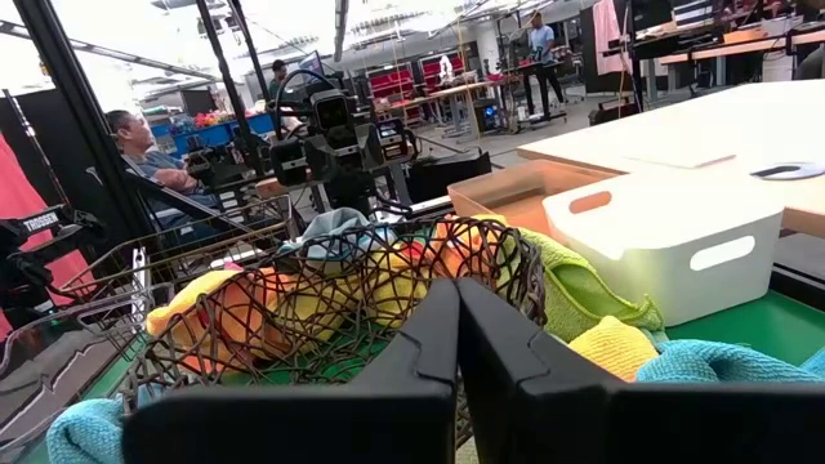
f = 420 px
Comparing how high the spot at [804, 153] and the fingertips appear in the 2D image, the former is higher.
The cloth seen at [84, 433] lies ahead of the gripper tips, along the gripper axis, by 6.5cm.
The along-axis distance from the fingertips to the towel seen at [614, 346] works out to 8.0cm.
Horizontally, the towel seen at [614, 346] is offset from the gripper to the right.
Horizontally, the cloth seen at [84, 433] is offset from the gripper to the left.
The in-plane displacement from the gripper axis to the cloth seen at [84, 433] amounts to 17.7cm to the left and 11.5cm down.
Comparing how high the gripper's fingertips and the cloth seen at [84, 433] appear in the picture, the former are higher.
